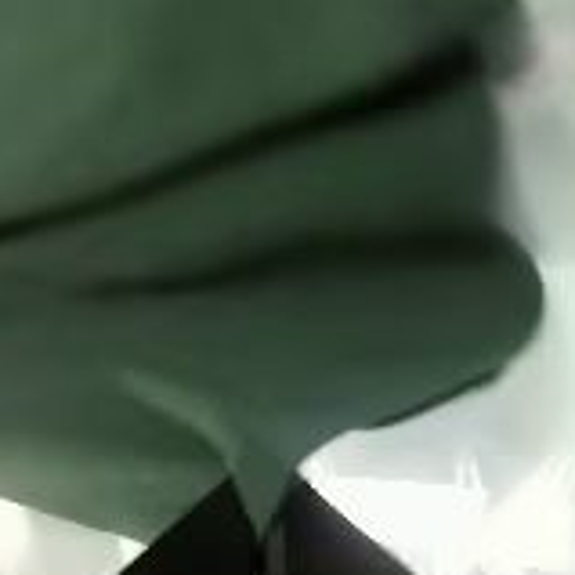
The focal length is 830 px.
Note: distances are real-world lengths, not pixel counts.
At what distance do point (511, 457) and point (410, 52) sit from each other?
0.114 metres

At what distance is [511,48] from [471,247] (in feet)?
0.168

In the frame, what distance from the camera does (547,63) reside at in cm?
18.6

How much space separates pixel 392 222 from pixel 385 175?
0.043ft

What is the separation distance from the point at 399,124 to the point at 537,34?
42 mm

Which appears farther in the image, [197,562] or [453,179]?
[453,179]

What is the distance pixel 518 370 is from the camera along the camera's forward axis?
0.222 metres

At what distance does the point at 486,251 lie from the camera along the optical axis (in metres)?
0.216

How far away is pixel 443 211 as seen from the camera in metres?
0.219

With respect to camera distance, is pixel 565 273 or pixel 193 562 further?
pixel 565 273

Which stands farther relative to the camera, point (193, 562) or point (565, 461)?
point (565, 461)

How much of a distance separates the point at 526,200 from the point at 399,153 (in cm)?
3.5

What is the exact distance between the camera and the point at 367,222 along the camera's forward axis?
23.1 cm

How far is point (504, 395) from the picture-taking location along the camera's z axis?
229 mm

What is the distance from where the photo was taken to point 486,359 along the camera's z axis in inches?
8.97

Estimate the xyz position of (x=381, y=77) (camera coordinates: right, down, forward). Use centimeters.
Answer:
(2.3, -5.2, 21.1)

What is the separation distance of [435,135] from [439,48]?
2.2 centimetres

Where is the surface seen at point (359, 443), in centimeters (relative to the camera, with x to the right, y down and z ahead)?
(2.4, 5.2, 27.3)

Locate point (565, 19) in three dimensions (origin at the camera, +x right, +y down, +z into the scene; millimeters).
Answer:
(58, -56, 180)

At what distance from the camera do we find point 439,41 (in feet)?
0.654

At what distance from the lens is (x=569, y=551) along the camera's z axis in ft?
0.760
